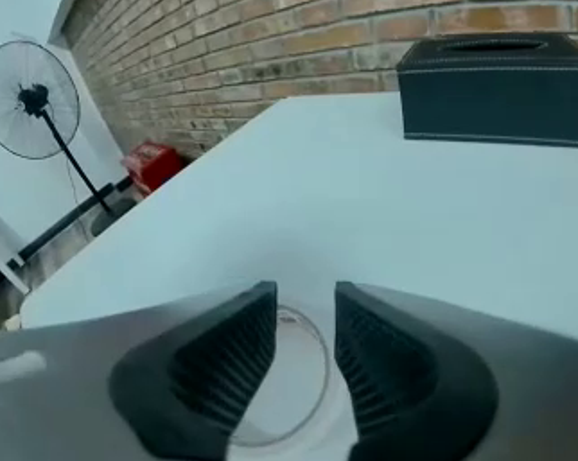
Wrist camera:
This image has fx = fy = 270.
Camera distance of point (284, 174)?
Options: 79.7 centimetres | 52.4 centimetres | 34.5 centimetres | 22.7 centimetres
34.5 centimetres

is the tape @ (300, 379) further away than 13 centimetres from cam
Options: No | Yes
Yes

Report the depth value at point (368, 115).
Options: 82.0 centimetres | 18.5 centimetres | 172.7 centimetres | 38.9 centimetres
38.9 centimetres

